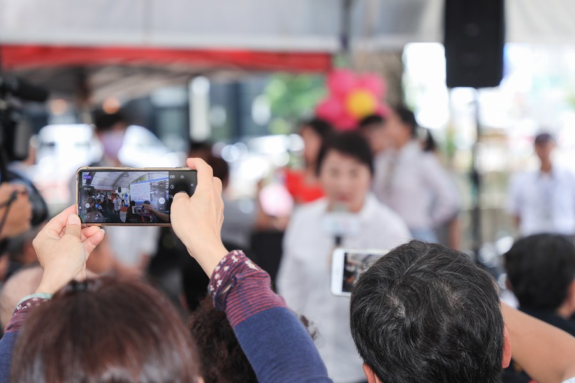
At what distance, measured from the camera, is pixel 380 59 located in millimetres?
6473

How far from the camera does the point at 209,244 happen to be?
37.3 inches

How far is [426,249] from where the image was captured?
108 cm

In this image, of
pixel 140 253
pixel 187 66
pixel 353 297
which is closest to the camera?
pixel 353 297

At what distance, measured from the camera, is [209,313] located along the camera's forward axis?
126cm

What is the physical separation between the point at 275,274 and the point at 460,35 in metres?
1.76

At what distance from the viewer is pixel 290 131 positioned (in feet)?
58.1

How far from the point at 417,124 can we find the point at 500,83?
0.83 meters

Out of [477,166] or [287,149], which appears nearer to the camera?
[477,166]

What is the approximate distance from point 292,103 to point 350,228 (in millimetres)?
16398

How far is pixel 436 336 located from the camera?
968 millimetres

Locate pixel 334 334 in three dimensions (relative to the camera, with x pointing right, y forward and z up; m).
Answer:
(0.18, 2.36, -0.55)

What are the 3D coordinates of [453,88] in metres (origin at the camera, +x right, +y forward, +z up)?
(1.00, 3.65, 0.62)

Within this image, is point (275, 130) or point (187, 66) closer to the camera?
point (187, 66)

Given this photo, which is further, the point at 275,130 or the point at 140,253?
the point at 275,130

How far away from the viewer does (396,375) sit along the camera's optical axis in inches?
40.0

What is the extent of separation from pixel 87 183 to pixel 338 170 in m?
1.57

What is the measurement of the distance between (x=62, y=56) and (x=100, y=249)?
2.99 metres

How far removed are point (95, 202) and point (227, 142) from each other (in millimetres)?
18052

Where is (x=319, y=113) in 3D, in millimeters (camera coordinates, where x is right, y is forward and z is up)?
(249, 4715, 600)

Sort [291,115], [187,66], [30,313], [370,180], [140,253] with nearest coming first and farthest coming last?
[30,313], [370,180], [140,253], [187,66], [291,115]

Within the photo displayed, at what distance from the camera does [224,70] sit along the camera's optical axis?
23.9 feet

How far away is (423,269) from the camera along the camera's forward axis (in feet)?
3.35
